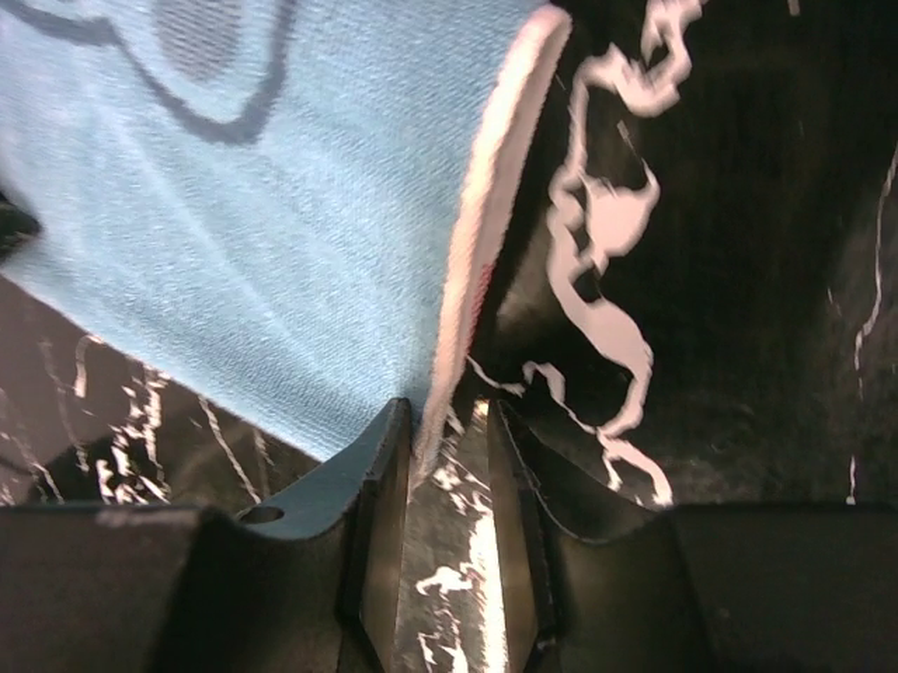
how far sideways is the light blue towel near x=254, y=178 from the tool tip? Should be 2.1 in to the left.
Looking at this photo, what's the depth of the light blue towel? Its depth is about 6.1 in.
